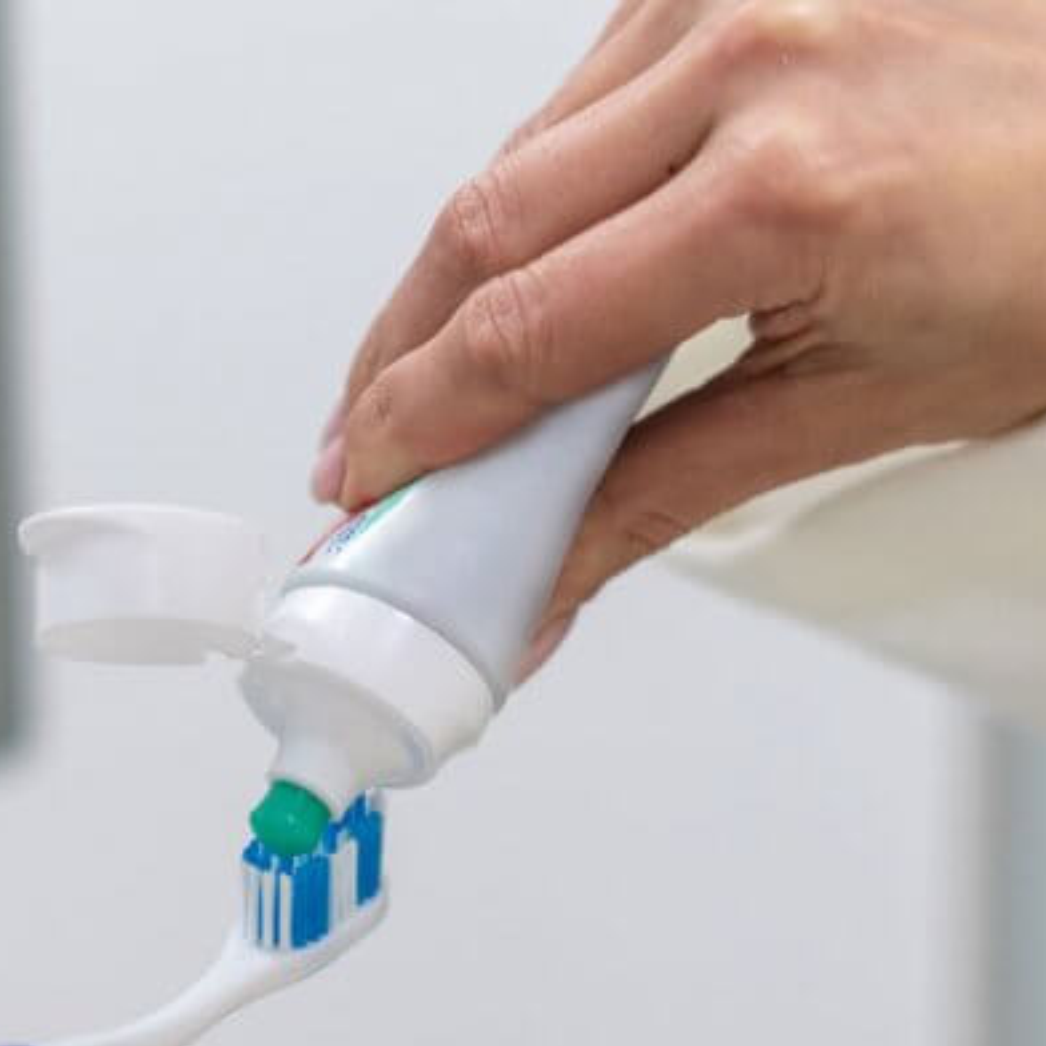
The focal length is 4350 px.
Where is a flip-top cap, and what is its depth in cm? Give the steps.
Pixel: (145, 583)
Edges: (33, 577), (262, 591)
Size in the image = √((262 − 33)² + (591 − 577)²) = 229 px
Real size ≈ 3.3 cm
Distance = focal length × real size ÷ size in the image = 4350 × 3.3 ÷ 229 = 62.7 cm
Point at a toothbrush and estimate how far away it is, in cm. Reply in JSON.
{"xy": [233, 983], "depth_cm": 63.5}
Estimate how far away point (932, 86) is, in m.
0.641
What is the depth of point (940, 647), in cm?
75.2
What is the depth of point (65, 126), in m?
0.843
